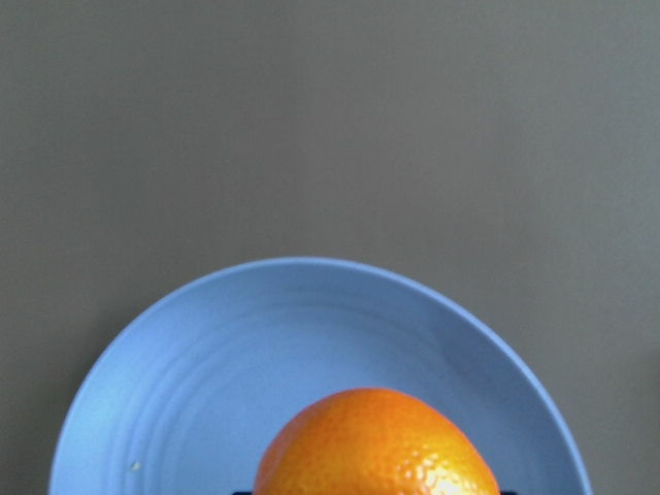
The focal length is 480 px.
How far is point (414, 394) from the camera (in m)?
0.218
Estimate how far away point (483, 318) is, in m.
0.219
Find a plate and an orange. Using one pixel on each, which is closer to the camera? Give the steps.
Plate: at (177, 411), depth ≈ 23.0 cm
Orange: at (361, 440), depth ≈ 11.7 cm
Compare the depths: 11.7 < 23.0
Answer: orange
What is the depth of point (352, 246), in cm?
22.9
